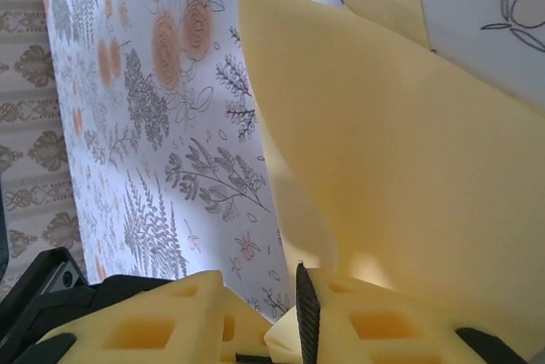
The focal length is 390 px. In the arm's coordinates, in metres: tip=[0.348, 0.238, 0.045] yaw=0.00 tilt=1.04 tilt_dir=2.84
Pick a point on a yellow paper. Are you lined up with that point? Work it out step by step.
Yellow paper: pixel (440, 183)
Spot straight below the gripper: (339, 259)
Error right in the image ~ 0.027 m
Error up in the image ~ 0.027 m
Image right, in the arm's axes = (cos(yaw), sin(yaw)) = (cos(0.00), sin(0.00)) = (1.000, 0.000)
Image up, in the arm's axes = (-sin(yaw), cos(yaw)) = (0.000, 1.000)
Move = error right * image right + error up * image up = 0.027 * (1.000, 0.000) + 0.027 * (0.000, 1.000) = (0.027, 0.027) m
New position = tip + move = (0.348, 0.238) + (0.027, 0.027) = (0.375, 0.265) m
Length of the move = sqrt(0.027**2 + 0.027**2) = 0.038 m
Lined up (within 0.02 m)? 0.038 >= 0.02, so no
